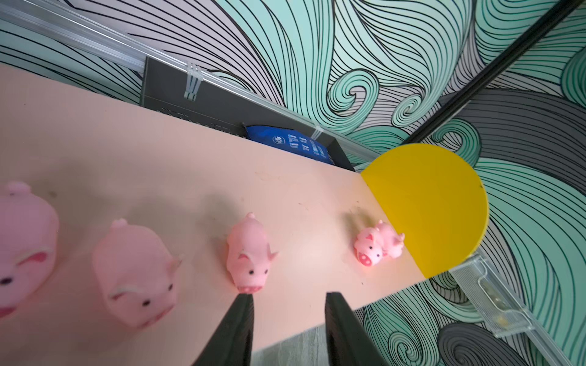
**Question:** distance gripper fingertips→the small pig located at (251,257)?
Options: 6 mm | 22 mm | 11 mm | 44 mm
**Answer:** 44 mm

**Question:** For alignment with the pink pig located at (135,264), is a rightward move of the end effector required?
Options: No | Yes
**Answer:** No

